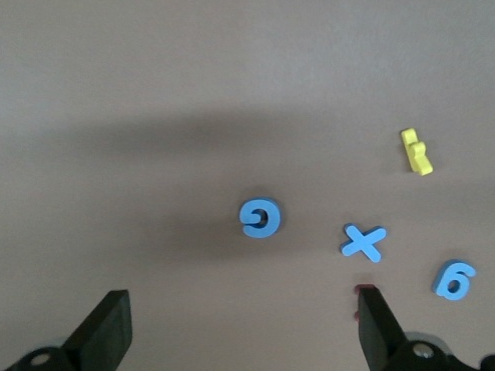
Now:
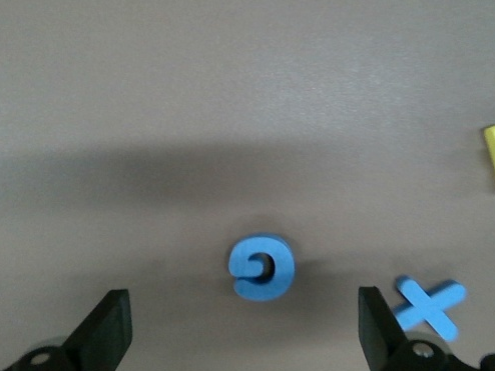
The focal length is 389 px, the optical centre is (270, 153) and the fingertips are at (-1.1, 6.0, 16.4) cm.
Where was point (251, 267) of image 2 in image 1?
[253, 218]
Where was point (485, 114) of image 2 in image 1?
[401, 122]
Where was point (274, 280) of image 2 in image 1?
[267, 225]
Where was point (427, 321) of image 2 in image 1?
[362, 250]
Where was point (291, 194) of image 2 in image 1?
[278, 172]
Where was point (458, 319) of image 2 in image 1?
[381, 250]
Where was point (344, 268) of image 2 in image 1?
[311, 218]
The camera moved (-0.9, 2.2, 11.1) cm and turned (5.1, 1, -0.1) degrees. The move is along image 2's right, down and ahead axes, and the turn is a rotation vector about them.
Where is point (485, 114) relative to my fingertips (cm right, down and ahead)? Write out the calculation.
Match in image 1: (401, 122)
Lens distortion: small
Without the rotation = (401, 122) rotated by (-5.1, -1, 0.1) degrees = (393, 157)
Parallax in x = 393 - 485 = -92 px
Pixels from centre = 393 - 270 = 123 px
Depth = (focal length · move right - pixels from centre · move ahead) / parallax = (389 · (-0.9) - 123 · 11.1) / (-92) = (-350.1 - 1365.3) / (-92) = -1715.4 / (-92) = 18.6 cm
Right of the camera = (x - centre x) · depth / focal length = (485 - 270) · 18.6 / 389 = 10.3 cm
Down from the camera = (y - centre y) · depth / focal length = (114 - 153) · 18.6 / 389 = -1.9 cm
Offset = (right, down, depth) - fingertips = (10.3, -1.9, 18.6) - (-1.1, 6.0, 16.4) = (11.4, -7.9, 2.2) cm
Would closing now pinch that exact spot? no
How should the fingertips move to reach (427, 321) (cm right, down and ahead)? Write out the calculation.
Match in image 1: (362, 250)
Lens distortion: small
Without the rotation = (362, 250) rotated by (-5.1, -1, 0.1) degrees = (357, 287)
Parallax in x = 357 - 427 = -70 px
Pixels from centre = 357 - 270 = 87 px
Depth = (focal length · move right - pixels from centre · move ahead) / parallax = (389 · (-0.9) - 87 · 11.1) / (-70) = (-350.1 - 965.7) / (-70) = -1315.8 / (-70) = 18.8 cm
Right of the camera ≈ 7.7 cm
Down from the camera ≈ 8.3 cm
Offset = (right, down, depth) - fingertips = (7.7, 8.3, 18.8) - (-1.1, 6.0, 16.4) = (8.8, 2.3, 2.4) cm
Would closing now pinch that exact spot? no
